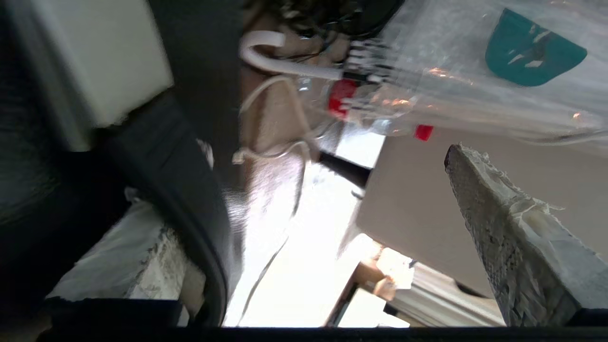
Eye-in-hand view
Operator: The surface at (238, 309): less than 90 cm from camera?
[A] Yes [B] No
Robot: [A] Yes
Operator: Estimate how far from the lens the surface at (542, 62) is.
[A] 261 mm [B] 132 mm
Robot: [A] 261 mm
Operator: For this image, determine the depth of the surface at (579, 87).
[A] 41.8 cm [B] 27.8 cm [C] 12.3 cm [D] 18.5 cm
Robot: [B] 27.8 cm
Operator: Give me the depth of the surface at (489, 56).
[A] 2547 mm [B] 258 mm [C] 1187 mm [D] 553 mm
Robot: [B] 258 mm
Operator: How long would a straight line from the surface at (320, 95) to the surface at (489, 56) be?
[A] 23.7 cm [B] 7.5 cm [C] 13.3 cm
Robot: [A] 23.7 cm
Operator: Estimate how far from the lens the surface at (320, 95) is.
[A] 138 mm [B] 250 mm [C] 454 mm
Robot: [C] 454 mm
